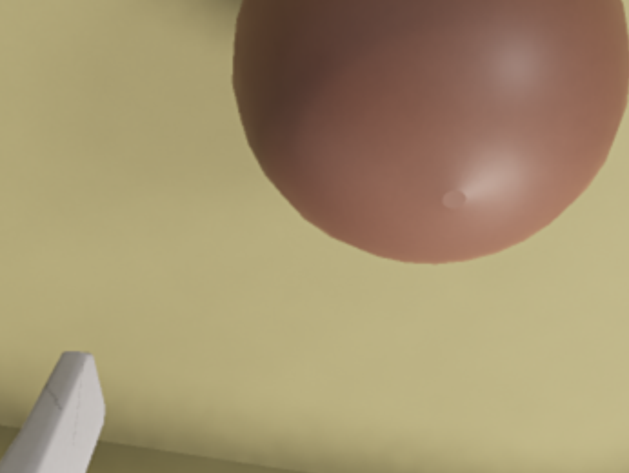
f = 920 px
From the camera's point of view, is the bin located at (299, 362) or the ball located at (431, 62) farther away?

The bin is further.

From the camera's point of view, is point (351, 342) or point (560, 2) farther away?

Point (351, 342) is further.

From the camera's point of view, is point (324, 226) or point (175, 230) farther away?

Point (175, 230) is further.

From the camera's point of view, is point (491, 79) or point (384, 452) farther away?

Point (384, 452) is further.

Can you tell how far point (169, 406) is from the camera, in inches?

Around 9.3 in.

How much distance lies between the ball located at (431, 62) and the bin located at (299, 362), point to point, in inches?

Close to 5.2 in.

Between point (351, 342) and point (384, 452), how far is it, in inches?

I'd say 1.9 in.

